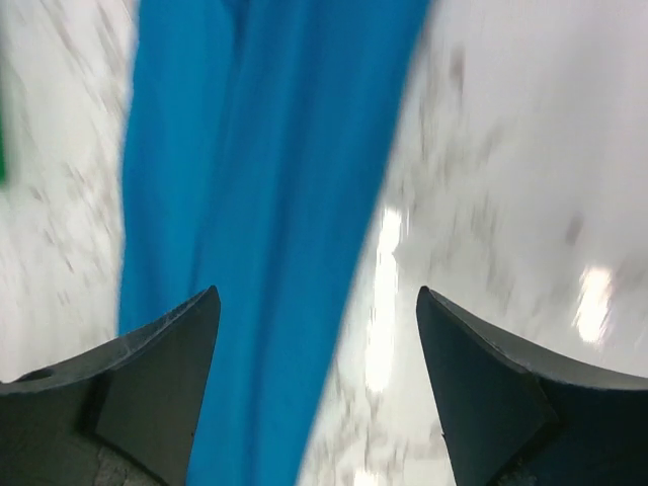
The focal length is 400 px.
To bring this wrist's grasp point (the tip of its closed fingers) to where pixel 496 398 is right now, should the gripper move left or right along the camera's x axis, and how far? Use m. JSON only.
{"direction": "right", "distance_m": 0.039}

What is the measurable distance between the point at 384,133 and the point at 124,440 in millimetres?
185

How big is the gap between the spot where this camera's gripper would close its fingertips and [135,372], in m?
0.076

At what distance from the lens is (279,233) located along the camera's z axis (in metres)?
0.248

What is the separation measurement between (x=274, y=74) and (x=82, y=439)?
0.758 ft

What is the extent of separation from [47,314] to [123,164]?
212 mm

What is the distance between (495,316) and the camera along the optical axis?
19.9 centimetres

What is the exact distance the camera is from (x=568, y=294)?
183mm

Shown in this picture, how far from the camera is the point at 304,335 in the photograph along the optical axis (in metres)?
0.250

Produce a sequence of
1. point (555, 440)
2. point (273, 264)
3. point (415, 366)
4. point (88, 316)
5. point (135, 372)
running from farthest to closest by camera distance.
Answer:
point (88, 316) → point (273, 264) → point (415, 366) → point (135, 372) → point (555, 440)

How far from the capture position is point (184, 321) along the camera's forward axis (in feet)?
0.366

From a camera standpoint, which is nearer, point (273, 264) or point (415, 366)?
point (415, 366)

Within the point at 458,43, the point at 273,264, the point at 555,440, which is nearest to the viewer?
the point at 555,440

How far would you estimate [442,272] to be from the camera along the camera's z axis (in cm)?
21.1

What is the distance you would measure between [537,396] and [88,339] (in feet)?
1.388

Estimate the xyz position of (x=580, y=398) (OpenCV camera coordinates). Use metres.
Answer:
(0.037, 0.022, 0.056)

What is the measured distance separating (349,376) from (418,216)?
0.107m

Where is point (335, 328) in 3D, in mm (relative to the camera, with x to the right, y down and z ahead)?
(8, 52, 242)

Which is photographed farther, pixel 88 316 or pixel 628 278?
pixel 88 316

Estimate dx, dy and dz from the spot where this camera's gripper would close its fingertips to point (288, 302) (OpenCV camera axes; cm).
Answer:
(-1.9, 1.6, 10.0)

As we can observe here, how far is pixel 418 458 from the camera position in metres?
0.226

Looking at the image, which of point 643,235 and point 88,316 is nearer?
point 643,235

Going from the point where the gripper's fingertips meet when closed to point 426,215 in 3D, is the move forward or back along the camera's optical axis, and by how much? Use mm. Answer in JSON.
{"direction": "forward", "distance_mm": 64}

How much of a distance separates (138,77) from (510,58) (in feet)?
0.908

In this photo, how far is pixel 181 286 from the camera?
0.996 feet

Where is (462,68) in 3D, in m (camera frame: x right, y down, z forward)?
(0.071, -0.089, 0.198)

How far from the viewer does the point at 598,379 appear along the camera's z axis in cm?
6.7
